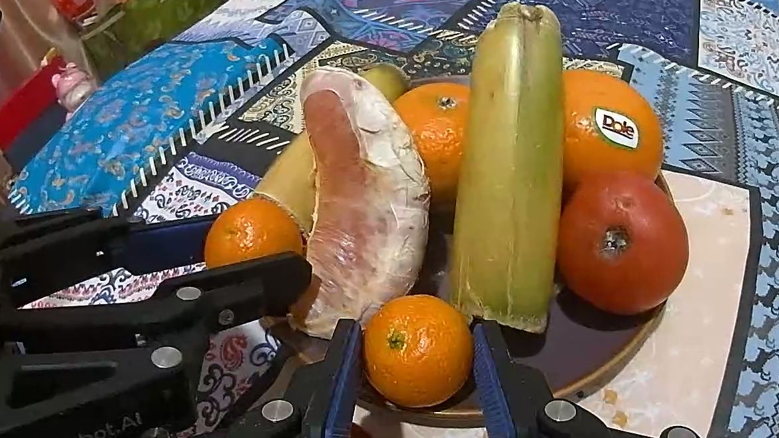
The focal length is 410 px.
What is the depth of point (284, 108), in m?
0.27
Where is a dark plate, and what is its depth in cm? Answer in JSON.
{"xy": [611, 365], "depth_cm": 11.8}
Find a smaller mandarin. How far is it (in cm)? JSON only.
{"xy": [418, 350], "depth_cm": 10.8}
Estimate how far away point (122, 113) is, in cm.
27.1
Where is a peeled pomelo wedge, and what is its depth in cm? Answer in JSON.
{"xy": [368, 199], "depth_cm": 14.2}
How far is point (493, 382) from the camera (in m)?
0.09
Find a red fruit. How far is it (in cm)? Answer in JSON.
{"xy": [622, 243], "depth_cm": 11.3}
